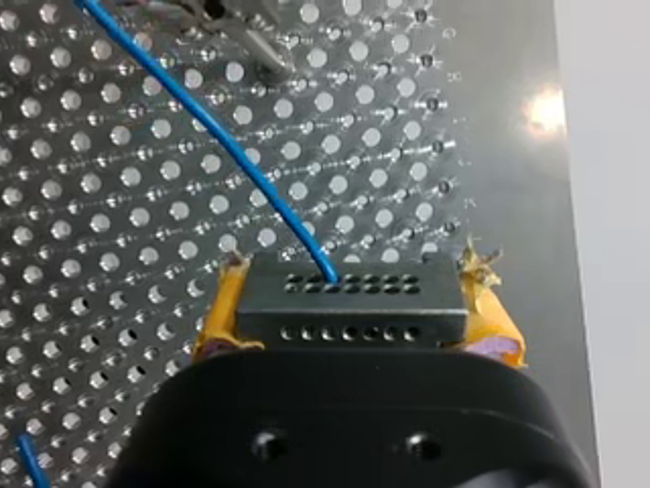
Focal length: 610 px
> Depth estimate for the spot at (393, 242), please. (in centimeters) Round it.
It's 33 centimeters away.
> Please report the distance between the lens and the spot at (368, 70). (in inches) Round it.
Somewhere near 13 inches.
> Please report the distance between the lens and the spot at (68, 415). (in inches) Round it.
About 13 inches from the camera.
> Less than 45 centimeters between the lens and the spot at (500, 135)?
yes
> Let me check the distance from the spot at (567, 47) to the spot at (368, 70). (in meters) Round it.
Straight line: 0.11 meters.
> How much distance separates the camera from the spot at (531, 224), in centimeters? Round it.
33 centimeters.
